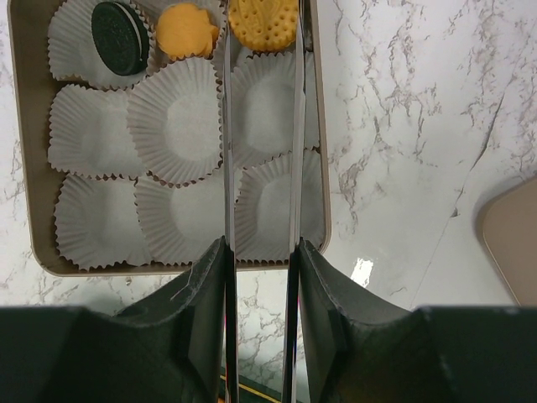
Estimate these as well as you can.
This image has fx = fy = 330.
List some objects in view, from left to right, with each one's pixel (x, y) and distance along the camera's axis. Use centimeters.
brown tray: [29, 20]; 21.1 cm
white paper baking cup: [73, 53]; 24.2 cm
white paper baking cup: [90, 136]; 25.5 cm
white paper baking cup: [97, 226]; 24.9 cm
black sandwich cookie: [121, 39]; 21.9 cm
white paper baking cup: [174, 124]; 22.6 cm
white paper baking cup: [178, 225]; 24.3 cm
white paper baking cup: [263, 206]; 23.1 cm
white paper baking cup: [263, 86]; 22.0 cm
beige plastic object: [508, 228]; 21.0 cm

